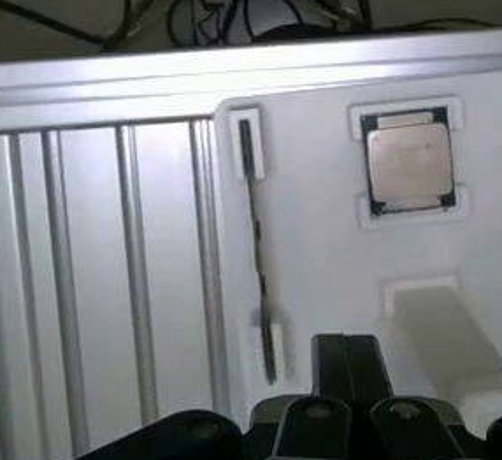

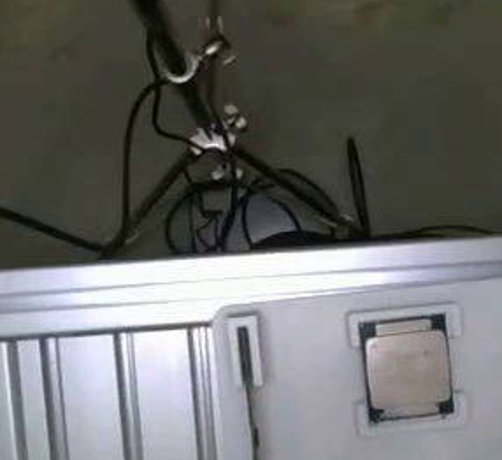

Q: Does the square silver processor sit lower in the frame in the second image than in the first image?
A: yes
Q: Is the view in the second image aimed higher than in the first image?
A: yes
